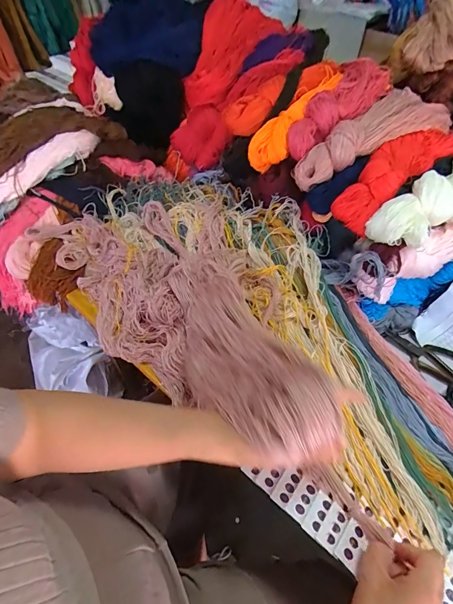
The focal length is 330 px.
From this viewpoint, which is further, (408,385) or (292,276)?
(292,276)

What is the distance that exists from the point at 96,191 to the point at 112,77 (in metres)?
0.327

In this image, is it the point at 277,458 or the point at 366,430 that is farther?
the point at 366,430

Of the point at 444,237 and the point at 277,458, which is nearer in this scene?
the point at 277,458

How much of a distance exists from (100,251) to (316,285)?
421mm

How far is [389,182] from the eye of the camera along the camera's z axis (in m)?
0.524

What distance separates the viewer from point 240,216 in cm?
64.6

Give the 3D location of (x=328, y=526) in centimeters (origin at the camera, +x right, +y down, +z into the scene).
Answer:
(11.8, 26.0, 38.4)

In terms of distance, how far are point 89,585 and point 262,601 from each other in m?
0.242

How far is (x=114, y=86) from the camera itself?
0.824m

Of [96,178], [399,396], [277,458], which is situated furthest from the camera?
[96,178]

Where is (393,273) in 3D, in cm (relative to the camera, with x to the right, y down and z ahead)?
(26.2, -4.4, 52.1)

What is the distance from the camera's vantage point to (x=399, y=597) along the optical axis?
30.4 cm

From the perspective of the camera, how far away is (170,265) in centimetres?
63.3

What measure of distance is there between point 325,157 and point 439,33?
0.423 m

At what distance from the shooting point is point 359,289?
22.36 inches

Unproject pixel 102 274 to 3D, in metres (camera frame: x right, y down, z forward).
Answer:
(-0.241, -0.053, 0.644)

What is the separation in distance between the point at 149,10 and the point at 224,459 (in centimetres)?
89.9

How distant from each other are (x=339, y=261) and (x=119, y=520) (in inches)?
20.71

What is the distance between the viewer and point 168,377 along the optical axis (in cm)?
50.6

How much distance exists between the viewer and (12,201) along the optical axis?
63.5 centimetres

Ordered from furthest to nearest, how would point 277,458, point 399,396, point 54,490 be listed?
point 399,396 → point 54,490 → point 277,458

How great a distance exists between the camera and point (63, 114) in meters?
0.694
